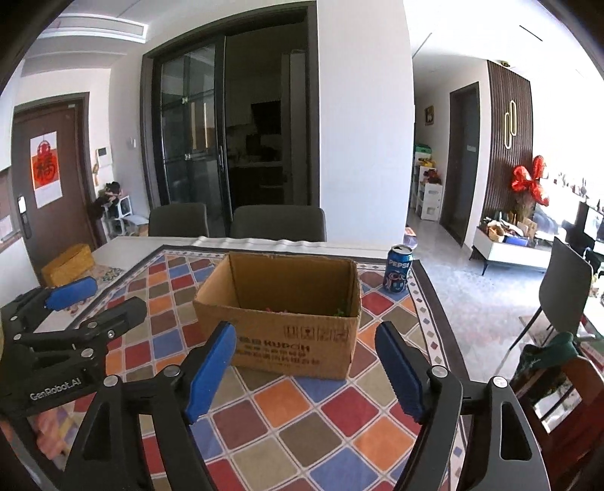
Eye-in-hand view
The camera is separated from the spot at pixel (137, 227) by 1708 millimetres.
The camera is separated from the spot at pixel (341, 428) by 267 millimetres.
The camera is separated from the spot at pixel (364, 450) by 231 millimetres.
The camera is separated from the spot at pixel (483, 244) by 1859 millimetres.
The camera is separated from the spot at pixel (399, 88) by 1057 millimetres.
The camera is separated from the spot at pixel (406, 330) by 433 millimetres.
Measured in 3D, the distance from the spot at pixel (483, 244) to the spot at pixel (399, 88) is 1723 millimetres.
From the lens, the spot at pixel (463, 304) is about 1532 millimetres away.
